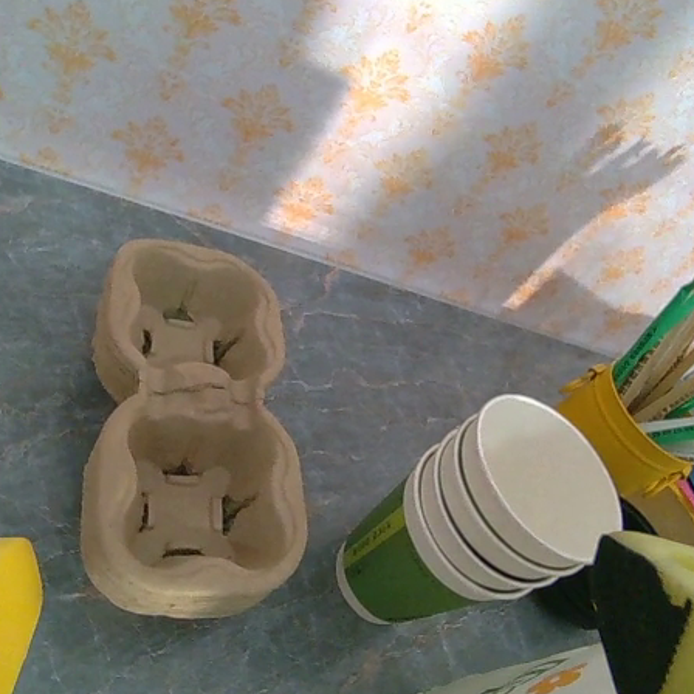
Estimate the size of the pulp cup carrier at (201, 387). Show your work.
Physical size ≈ 21.5 cm
Edge pixels: (188, 619), (210, 249)
Size in pixels = √((210 - 188)² + (619 - 249)²) = 371 px
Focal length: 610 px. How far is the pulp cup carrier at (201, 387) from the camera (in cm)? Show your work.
Depth = focal length × physical size / size in pixels = 610 × 21.5 / 371 = 35.4 cm
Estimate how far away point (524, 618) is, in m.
0.441
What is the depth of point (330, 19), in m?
0.434
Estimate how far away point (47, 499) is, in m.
0.336
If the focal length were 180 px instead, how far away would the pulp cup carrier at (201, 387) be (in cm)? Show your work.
Depth = focal length × physical size / size in pixels = 180 × 21.5 / 371 = 10.4 cm
